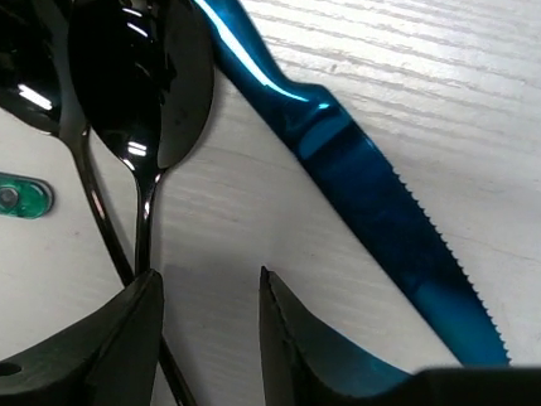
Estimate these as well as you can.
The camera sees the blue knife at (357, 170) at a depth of 14.2cm.
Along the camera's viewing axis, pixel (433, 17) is 13.7cm out.
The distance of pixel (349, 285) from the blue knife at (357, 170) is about 3.6cm.
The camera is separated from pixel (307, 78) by 14.2cm.
